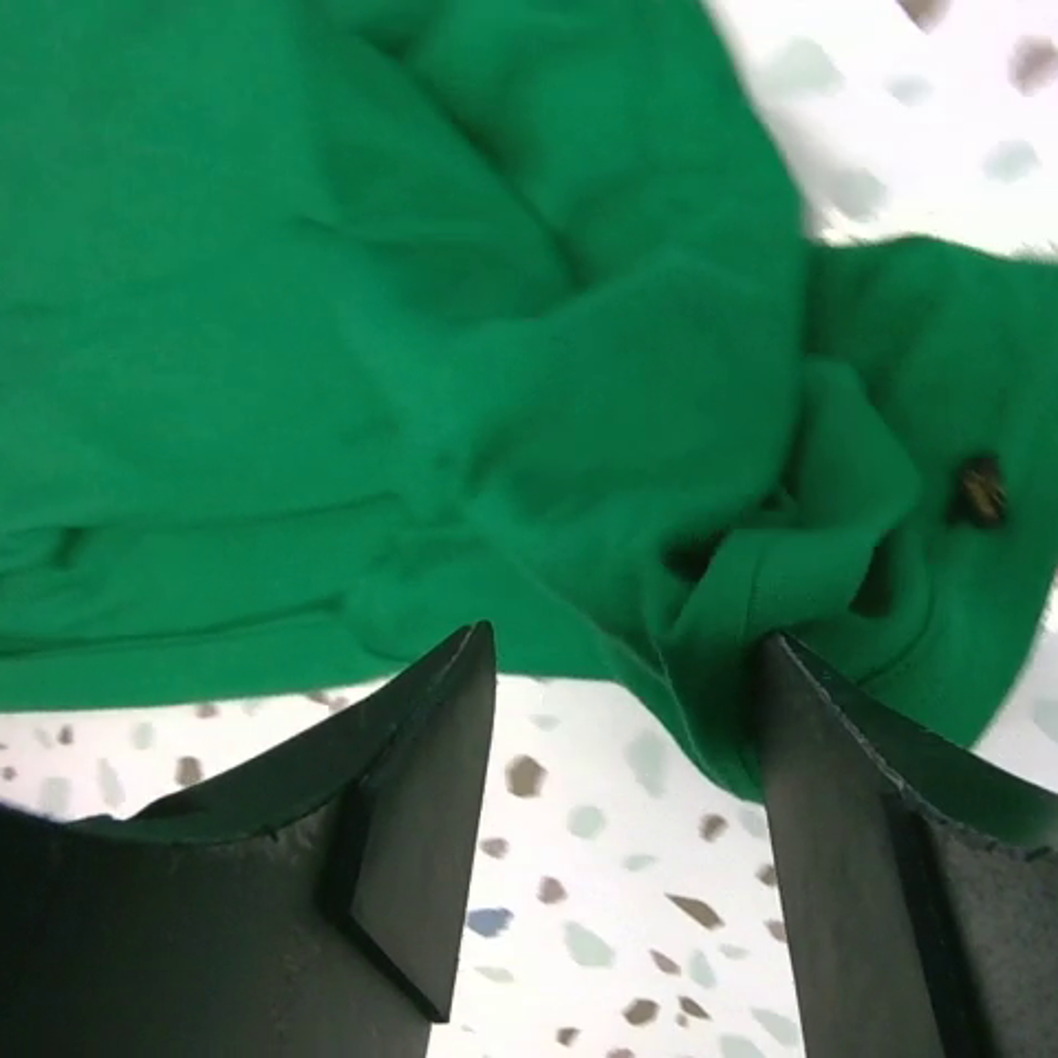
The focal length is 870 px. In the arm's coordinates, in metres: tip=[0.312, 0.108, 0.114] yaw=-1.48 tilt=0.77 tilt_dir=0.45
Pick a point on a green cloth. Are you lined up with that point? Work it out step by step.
Green cloth: pixel (349, 329)
Where the gripper would land if lowered straight down: (650, 622)
Offset right in the picture ≈ -0.100 m
Offset up in the picture ≈ 0.060 m
Picture right, in the arm's axes = (cos(yaw), sin(yaw)) = (cos(-1.48), sin(-1.48)) = (0.091, -0.996)
Picture up, in the arm's axes = (-sin(yaw), cos(yaw)) = (0.996, 0.091)
Move = offset right × picture right + offset up × picture up = -0.100 × (0.091, -0.996) + 0.060 × (0.996, 0.091) = (0.051, 0.105) m
Goal = tip + move = (0.312, 0.108) + (0.051, 0.105) = (0.363, 0.213) m
Distance to move = √(0.051² + 0.105²) = 0.117 m
Lined up (within 0.02 m)? 0.117 ≥ 0.02, so no
